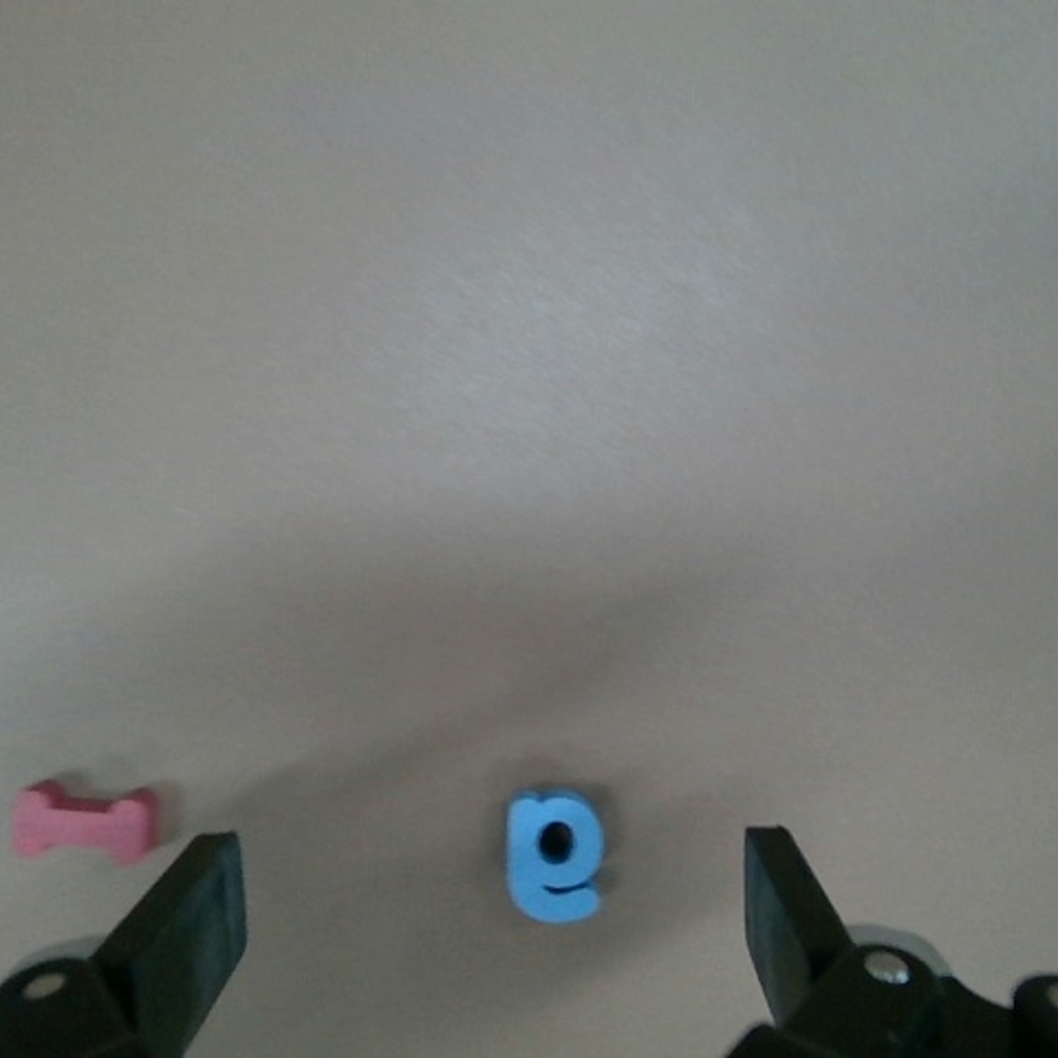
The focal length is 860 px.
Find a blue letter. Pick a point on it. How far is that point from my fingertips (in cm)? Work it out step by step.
Where the fingertips would meet: pixel (495, 843), depth: about 16.4 cm
Blue letter: pixel (554, 827), depth: about 21.8 cm
Ahead = object depth - fingertip depth = 21.8 - 16.4 = 5.4 cm
Right of the fingertips: about 1.1 cm
Down from the fingertips: about 1.6 cm
Straight-line distance = sqrt(ahead^2 + right^2 + down^2) = sqrt(5.4^2 + 1.1^2 + 1.6^2) = 5.7 cm
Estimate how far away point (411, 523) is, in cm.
21.3
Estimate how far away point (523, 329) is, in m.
0.212
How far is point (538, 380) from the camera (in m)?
0.213
